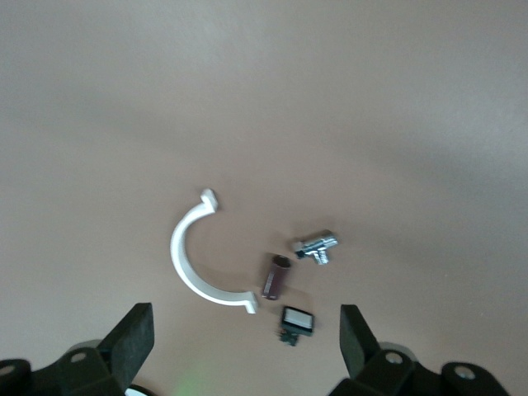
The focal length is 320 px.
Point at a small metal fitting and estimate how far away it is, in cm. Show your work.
Location: (316, 247)
Endpoints: (298, 257), (337, 243)
Size in the image = √((337 - 298)² + (257 - 243)²) = 41 px
Real size ≈ 5.8 cm
Distance from the camera = focal length · real size / size in the image = 320 · 5.8 / 41 = 45.3 cm
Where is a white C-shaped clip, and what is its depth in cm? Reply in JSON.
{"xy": [219, 296], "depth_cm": 49.1}
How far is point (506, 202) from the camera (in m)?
0.40
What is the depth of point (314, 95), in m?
0.39
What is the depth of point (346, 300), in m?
0.48
